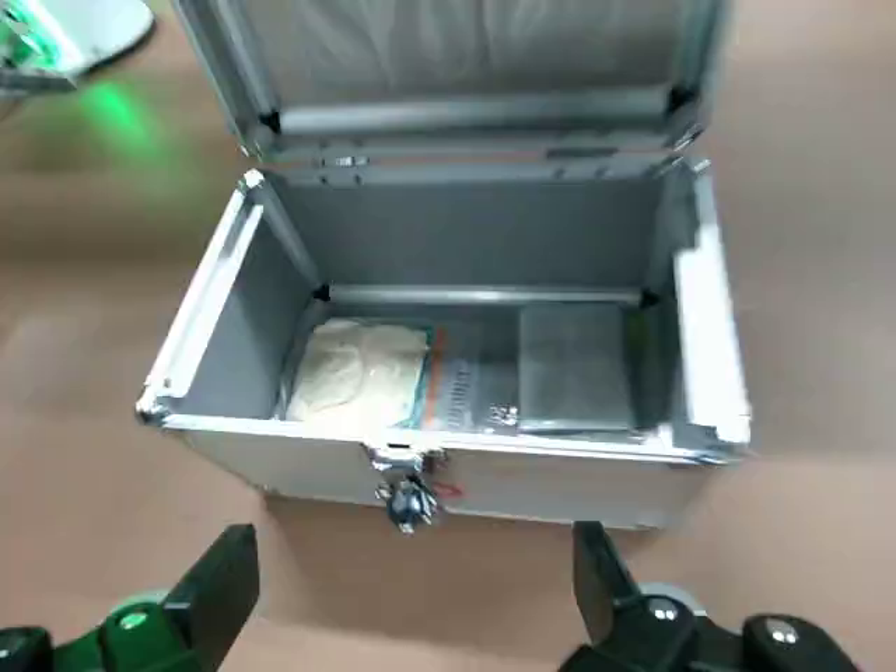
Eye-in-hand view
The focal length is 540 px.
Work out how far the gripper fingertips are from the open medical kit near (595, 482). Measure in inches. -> Approx. 3.9in
